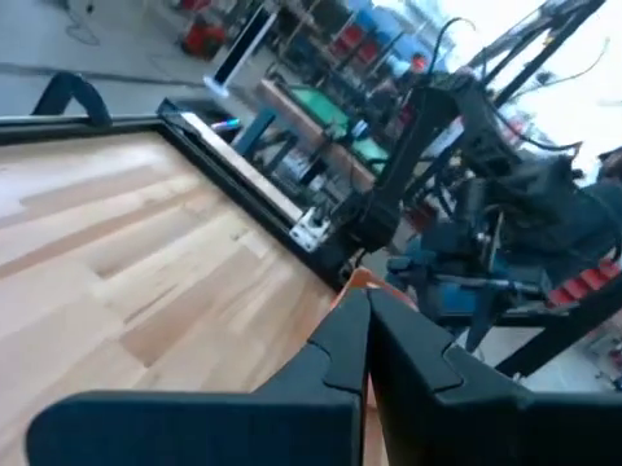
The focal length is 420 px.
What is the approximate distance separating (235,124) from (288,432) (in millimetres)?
2150

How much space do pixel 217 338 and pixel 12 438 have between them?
0.204m

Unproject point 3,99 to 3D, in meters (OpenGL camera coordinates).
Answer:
(-1.437, 0.628, -2.029)

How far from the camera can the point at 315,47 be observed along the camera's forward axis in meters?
4.270

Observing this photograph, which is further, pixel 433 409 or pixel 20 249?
pixel 20 249

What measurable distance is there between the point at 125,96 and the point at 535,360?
115.35 inches

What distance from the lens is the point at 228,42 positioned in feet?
15.283

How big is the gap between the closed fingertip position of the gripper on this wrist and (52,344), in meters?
0.318

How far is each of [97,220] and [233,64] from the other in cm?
398.1

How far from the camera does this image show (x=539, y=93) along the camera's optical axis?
382.1 centimetres

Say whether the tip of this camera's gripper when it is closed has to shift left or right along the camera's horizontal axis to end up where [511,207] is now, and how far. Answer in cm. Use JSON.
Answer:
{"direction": "right", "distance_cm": 20.9}

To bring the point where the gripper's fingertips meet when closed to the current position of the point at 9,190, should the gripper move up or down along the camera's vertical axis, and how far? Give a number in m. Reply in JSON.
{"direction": "up", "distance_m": 0.061}

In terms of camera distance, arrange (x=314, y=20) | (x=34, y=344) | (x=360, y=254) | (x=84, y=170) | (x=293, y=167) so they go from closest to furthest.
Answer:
(x=34, y=344)
(x=84, y=170)
(x=360, y=254)
(x=293, y=167)
(x=314, y=20)

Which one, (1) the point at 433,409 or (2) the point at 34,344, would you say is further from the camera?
(2) the point at 34,344

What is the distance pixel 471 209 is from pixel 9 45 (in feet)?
9.319

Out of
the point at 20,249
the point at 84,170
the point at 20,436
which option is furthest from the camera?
the point at 84,170

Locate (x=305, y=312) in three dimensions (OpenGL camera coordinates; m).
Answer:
(-0.007, -0.116, -0.610)

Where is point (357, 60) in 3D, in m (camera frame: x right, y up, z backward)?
(0.452, 1.681, -4.065)

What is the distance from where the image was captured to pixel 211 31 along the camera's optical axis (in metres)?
4.508

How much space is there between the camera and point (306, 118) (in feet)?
5.704

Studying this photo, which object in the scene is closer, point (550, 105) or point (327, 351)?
point (327, 351)

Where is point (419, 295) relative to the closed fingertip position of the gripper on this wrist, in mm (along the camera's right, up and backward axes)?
(113, -54, -382)

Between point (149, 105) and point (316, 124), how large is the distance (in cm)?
177.7

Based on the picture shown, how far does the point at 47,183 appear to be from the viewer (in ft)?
1.505

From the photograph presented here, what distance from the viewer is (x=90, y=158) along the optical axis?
1.778 ft

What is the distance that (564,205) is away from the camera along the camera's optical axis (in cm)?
43.1

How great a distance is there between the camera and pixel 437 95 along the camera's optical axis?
0.698 metres
